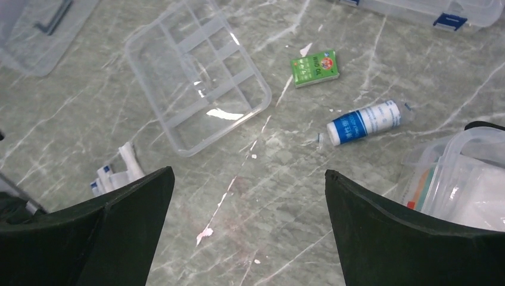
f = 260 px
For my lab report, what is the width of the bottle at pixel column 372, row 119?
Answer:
Somewhere near 0.031 metres.
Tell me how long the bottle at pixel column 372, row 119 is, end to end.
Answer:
Somewhere around 0.106 metres.
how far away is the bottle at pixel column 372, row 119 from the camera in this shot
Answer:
0.304 metres from the camera.
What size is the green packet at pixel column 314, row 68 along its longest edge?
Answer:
Maybe 0.057 metres.
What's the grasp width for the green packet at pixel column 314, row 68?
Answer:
Around 0.039 metres, I'd say.
